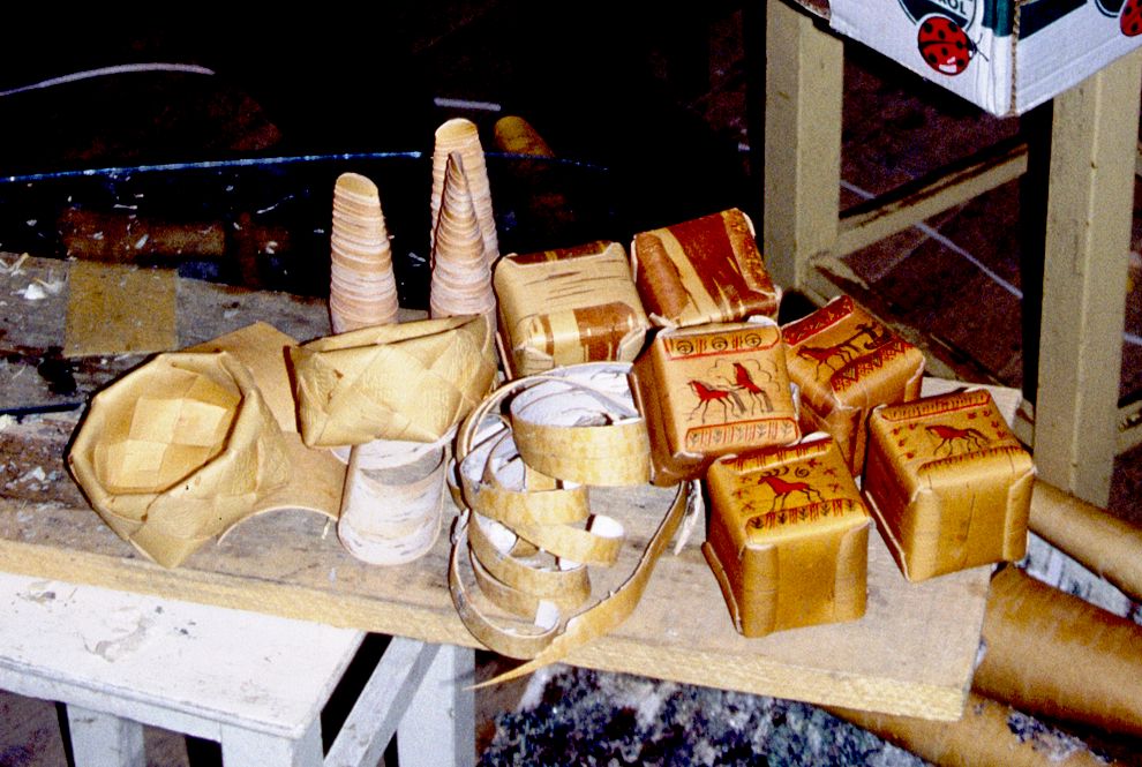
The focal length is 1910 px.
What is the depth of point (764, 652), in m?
1.247
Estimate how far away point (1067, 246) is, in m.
1.586
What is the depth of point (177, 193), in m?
1.689
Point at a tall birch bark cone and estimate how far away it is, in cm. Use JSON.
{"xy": [459, 252], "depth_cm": 135.1}
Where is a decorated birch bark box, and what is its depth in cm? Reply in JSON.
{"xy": [788, 536], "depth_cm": 121.0}
